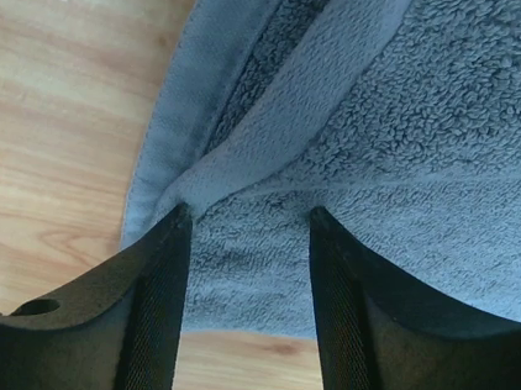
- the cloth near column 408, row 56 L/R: right
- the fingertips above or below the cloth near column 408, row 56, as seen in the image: below
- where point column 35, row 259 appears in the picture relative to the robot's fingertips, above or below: below
